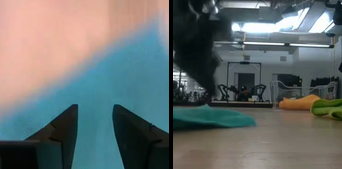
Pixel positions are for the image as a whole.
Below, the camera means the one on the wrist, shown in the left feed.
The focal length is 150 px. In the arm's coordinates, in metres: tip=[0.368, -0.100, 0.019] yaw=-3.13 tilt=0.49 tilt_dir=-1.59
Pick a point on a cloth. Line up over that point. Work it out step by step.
Cloth: at (142, 80)
Going straight down, the gripper lands at: (93, 111)
Offset right in the image: about 0.044 m
Offset up in the image: about 0.027 m
Image right, in the arm's axes = (cos(yaw), sin(yaw)) = (cos(-3.13), sin(-3.13)) = (-1.000, -0.012)
Image up, in the arm's axes = (-sin(yaw), cos(yaw)) = (0.012, -1.000)
Move = offset right * image right + offset up * image up = 0.044 * (-1.000, -0.012) + 0.027 * (0.012, -1.000) = (-0.044, -0.028) m
Goal = tip + move = (0.368, -0.100) + (-0.044, -0.028) = (0.324, -0.128) m
Distance to move = sqrt((-0.044)^2 + (-0.028)^2) = 0.052 m
Lined up before the move (within 0.02 m)? 0.052 >= 0.02, so no
